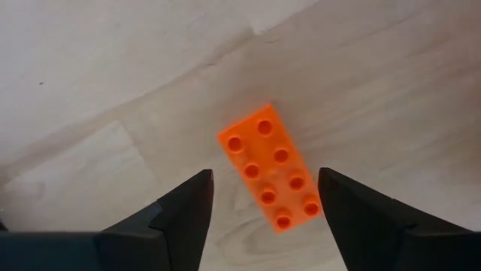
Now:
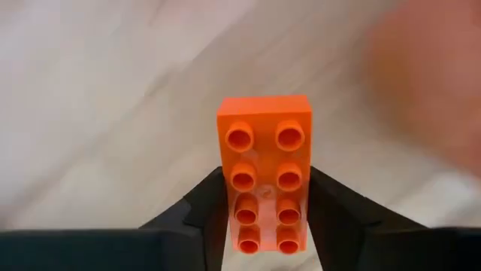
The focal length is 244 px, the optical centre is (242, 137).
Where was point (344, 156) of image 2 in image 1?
[433, 198]
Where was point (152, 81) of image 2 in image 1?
[211, 45]
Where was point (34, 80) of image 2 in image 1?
[64, 13]
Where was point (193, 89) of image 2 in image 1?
[262, 67]
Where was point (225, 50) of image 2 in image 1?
[318, 22]
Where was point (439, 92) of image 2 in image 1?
out of view
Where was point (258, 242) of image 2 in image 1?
moved
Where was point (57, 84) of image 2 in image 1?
[90, 24]
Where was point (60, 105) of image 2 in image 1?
[89, 52]
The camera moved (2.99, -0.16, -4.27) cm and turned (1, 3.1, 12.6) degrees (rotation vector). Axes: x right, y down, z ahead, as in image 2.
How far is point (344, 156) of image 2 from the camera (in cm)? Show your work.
In image 1: (433, 198)
Lens distortion: small
Without the rotation = (433, 198) rotated by (-1, -3.1, -12.6) degrees = (422, 160)
Parallax in x = 422 - 344 = 78 px
Pixels from centre = 422 - 242 = 180 px
Depth = (focal length * move right - pixels from centre * move ahead) / parallax = (244 * 2.99 - 180 * (-4.27)) / 78 = (729.56 - (-768.6)) / 78 = 1498.16 / 78 = 19.2 cm
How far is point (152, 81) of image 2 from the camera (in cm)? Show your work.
In image 1: (211, 45)
Lens distortion: small
Without the rotation = (211, 45) rotated by (-1, -3.1, -12.6) degrees = (179, 59)
Parallax in x = 179 - 152 = 27 px
Pixels from centre = 179 - 242 = -63 px
Depth = (focal length * move right - pixels from centre * move ahead) / parallax = (244 * 2.99 - (-63) * (-4.27)) / 27 = (729.56 - 269.01) / 27 = 460.55 / 27 = 17.1 cm
